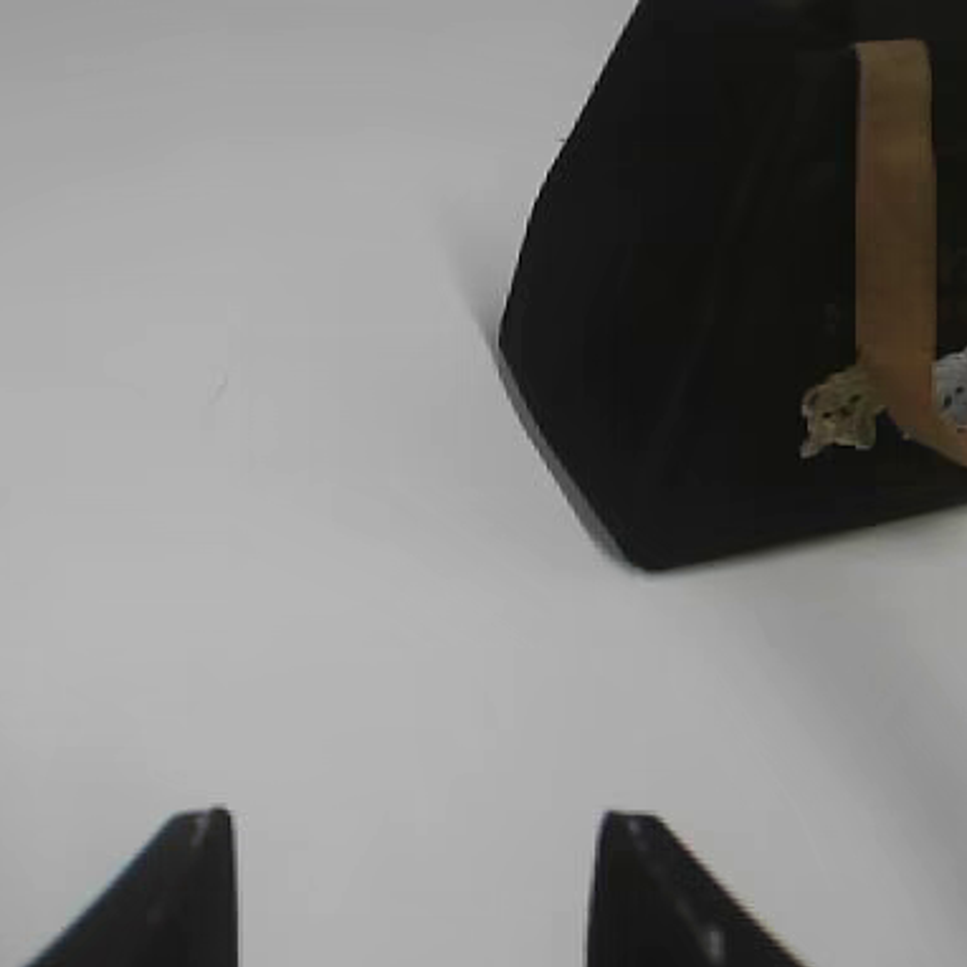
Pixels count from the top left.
Prompt: Sideways and up-down adjustment to point the claw at the strap?
[1] left: 0.12 meters, then up: 0.08 meters [2] left: 0.12 meters, then down: 0.08 meters [3] right: 0.12 meters, then up: 0.08 meters [4] right: 0.12 meters, then down: 0.08 meters
Response: [3]

Prompt: I need to line up with the black bag at (791, 239). How far sideways?
[1] right: 0.10 meters [2] left: 0.10 meters
Response: [1]

Prompt: Tell me the up/down offset of the black bag at (791, 239) relative to the end effector's line of sight in the wrist image.
[1] up: 0.04 meters [2] down: 0.04 meters
Response: [1]

